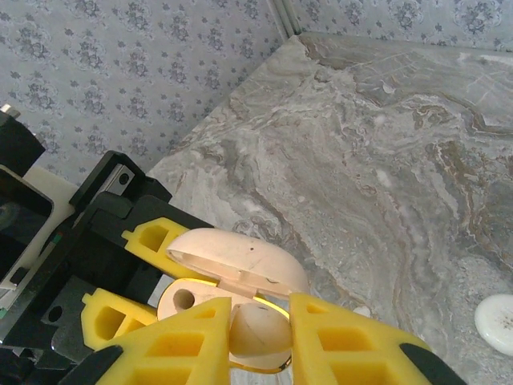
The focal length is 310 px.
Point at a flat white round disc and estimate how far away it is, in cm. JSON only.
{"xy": [497, 321], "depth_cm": 26.0}
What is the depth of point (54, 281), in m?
0.12
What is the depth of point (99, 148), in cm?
64.6
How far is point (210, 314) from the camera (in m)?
0.08
